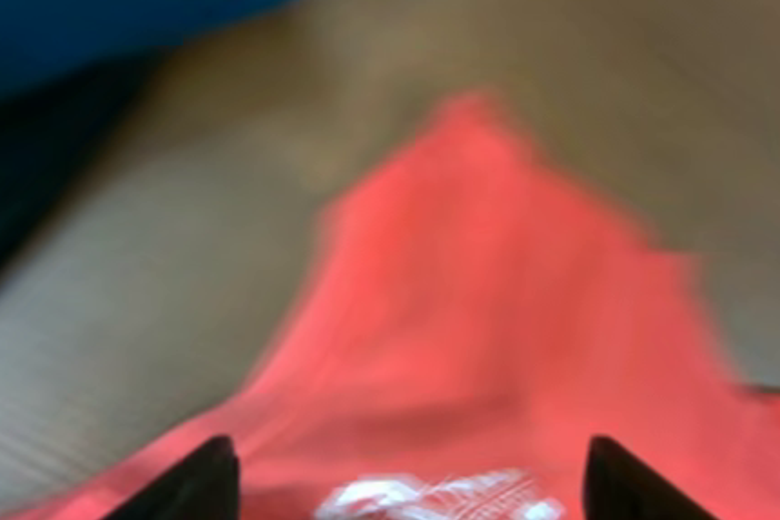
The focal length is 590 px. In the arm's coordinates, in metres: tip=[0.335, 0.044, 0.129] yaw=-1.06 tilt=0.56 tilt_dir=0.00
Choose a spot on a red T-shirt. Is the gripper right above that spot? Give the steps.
Red T-shirt: at (497, 336)
Going straight down, the gripper lands at: (307, 351)
Offset right in the image ≈ 0.082 m
Offset up in the image ≈ 0.005 m
Image right, in the arm's axes = (cos(yaw), sin(yaw)) = (cos(-1.06), sin(-1.06)) = (0.489, -0.872)
Image up, in the arm's axes = (-sin(yaw), cos(yaw)) = (0.872, 0.489)
Move = offset right * image right + offset up * image up = 0.082 * (0.489, -0.872) + 0.005 * (0.872, 0.489) = (0.044, -0.069) m
New position = tip + move = (0.335, 0.044) + (0.044, -0.069) = (0.379, -0.025) m
Distance to move = sqrt(0.044^2 + (-0.069)^2) = 0.082 m
Lined up (within 0.02 m)? 0.082 >= 0.02, so no
